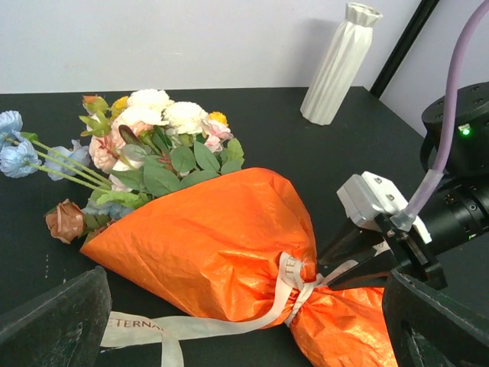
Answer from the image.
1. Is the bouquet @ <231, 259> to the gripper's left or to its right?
left
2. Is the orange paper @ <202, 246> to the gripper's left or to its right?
left
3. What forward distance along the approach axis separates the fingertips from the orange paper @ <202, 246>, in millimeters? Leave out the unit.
180
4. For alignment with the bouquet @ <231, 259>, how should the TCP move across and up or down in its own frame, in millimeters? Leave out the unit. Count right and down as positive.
-18, 133
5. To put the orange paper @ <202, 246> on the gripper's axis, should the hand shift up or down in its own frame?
down
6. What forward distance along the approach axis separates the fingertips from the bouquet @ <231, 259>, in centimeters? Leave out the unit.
17.8
